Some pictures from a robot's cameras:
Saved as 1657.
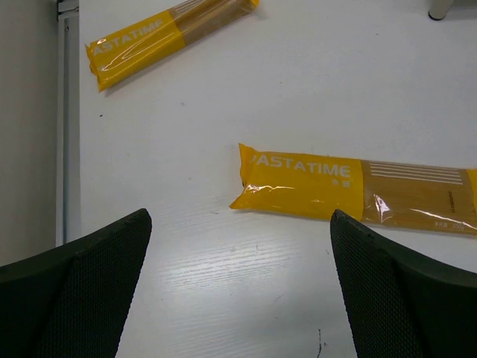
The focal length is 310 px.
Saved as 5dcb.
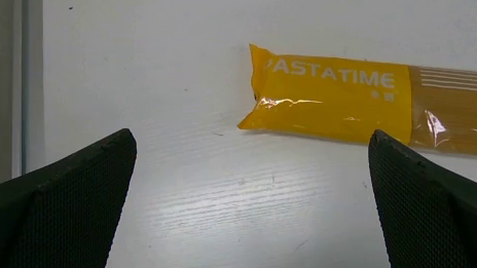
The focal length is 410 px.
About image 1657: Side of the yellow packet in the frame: right.
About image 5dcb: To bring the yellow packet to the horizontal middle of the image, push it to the left.
